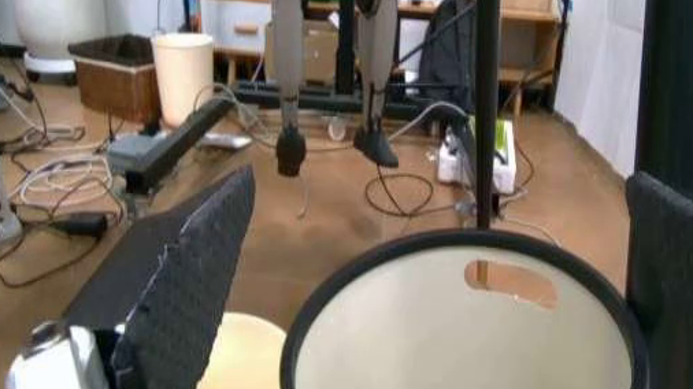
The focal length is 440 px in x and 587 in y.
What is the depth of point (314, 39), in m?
2.067
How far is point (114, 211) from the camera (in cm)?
132.5
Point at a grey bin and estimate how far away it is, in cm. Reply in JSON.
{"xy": [459, 369], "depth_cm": 42.4}
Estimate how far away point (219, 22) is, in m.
2.279
